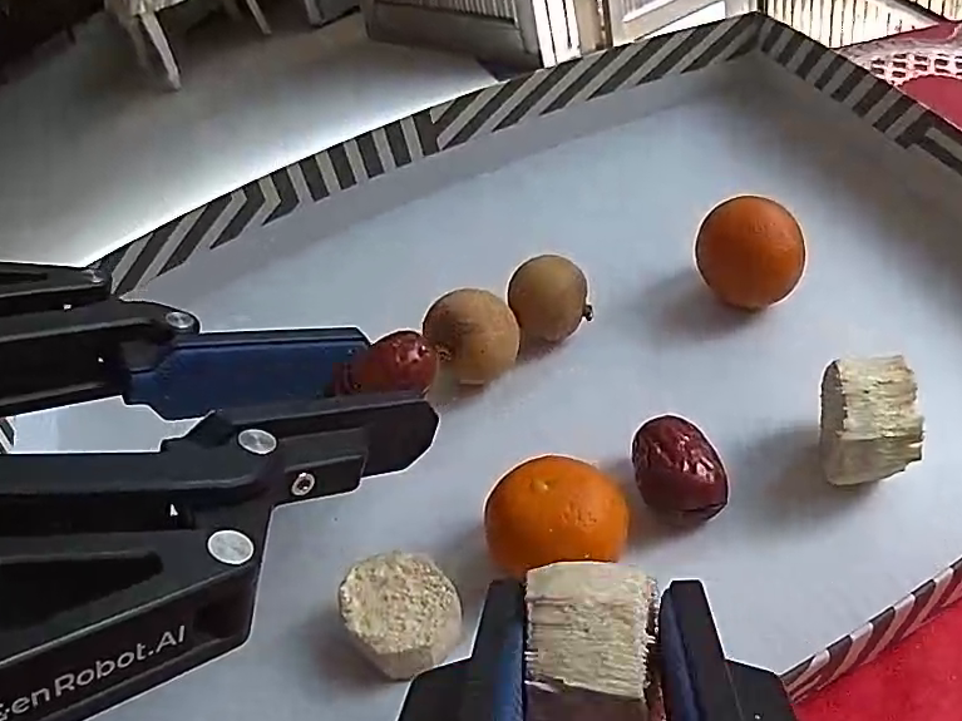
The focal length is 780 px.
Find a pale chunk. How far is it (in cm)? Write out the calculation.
Location: (588, 648)
Edge pixels: (525, 657), (650, 654)
Span in pixels = sqrt((650 - 525)^2 + (657 - 654)^2) = 125 px
Physical span: about 1.7 cm
Distance = focal length * physical span / span in pixels = 780 * 1.7 / 125 = 10.6 cm
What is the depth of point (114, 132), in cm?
216.7
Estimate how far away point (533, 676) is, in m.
0.103
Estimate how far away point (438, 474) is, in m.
0.206
